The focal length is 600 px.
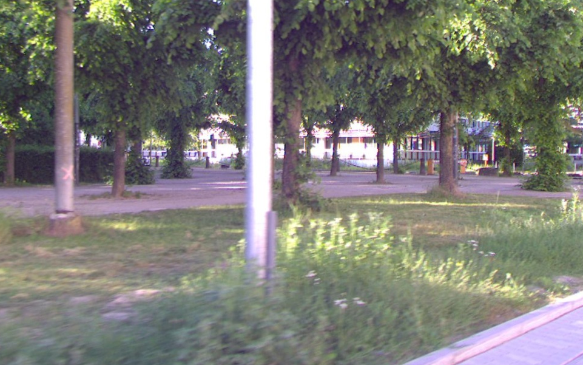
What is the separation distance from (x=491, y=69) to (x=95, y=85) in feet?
35.4

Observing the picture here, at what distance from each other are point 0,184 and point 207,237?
616 inches

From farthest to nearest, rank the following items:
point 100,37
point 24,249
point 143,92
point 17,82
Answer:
point 17,82
point 143,92
point 100,37
point 24,249

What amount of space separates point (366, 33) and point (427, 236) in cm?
379

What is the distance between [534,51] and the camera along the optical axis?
16306mm

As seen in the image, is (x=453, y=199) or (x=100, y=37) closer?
(x=100, y=37)

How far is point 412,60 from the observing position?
46.1ft

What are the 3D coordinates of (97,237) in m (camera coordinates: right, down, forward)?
(-2.87, 0.78, 8.69)

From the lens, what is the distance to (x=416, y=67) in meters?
15.8

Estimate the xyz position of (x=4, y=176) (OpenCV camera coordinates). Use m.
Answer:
(-10.76, -0.20, 21.68)

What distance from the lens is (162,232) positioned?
9489 mm

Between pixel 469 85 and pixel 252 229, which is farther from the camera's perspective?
pixel 469 85

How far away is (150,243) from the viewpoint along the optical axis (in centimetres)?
830

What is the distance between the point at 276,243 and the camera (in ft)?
27.9

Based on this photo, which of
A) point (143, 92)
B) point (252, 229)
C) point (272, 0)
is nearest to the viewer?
point (272, 0)

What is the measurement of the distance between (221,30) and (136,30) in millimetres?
4948

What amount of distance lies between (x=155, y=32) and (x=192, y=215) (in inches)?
143

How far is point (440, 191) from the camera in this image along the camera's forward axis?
671 inches

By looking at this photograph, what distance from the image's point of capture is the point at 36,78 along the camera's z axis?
20.5m

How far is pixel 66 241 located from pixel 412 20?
23.8ft

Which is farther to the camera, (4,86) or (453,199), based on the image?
(4,86)

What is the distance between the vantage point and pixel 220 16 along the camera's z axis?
9685mm

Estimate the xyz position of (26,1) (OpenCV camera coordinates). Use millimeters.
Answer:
(-3938, -2580, 8493)
